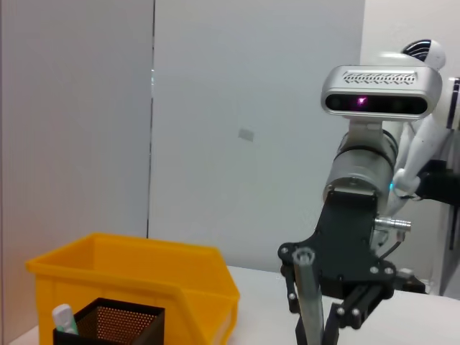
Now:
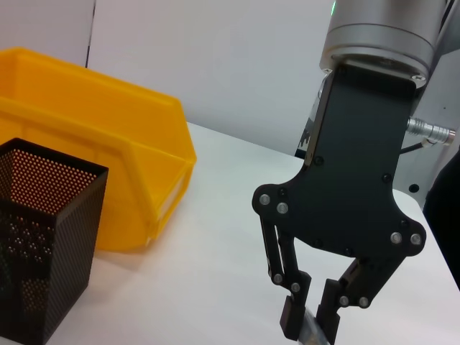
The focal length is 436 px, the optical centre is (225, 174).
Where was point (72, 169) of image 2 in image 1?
[139, 314]
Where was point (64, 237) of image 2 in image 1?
out of view
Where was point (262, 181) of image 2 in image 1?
hidden
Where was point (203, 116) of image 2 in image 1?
[249, 259]
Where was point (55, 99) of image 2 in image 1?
[124, 266]
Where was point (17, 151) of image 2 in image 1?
[100, 307]
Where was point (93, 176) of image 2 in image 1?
[155, 317]
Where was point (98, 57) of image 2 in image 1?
[156, 227]
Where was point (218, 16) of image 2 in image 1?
[245, 176]
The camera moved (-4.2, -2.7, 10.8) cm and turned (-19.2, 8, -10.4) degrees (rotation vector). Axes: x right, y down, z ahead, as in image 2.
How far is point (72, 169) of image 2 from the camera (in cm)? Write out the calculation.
Same point in image 1: (139, 314)
Lens distortion: small
Corrected for the turn = (139, 314) rotated by (19.2, -8, 10.4) degrees = (68, 143)
Shift in y = 143 - 169 = -26 px
Pixels from centre = 143 - 174 = -31 px
Depth = (focal length × move down - pixels from centre × move ahead) / shift = (436 × (-2.7) - (-31) × 10.8) / (-26) = (-1177.2 - (-334.8)) / (-26) = -842.4 / (-26) = 32.4 cm
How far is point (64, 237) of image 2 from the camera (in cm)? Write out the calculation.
Same point in image 1: out of view, so can't triangulate
Estimated depth ≈ 26.9 cm
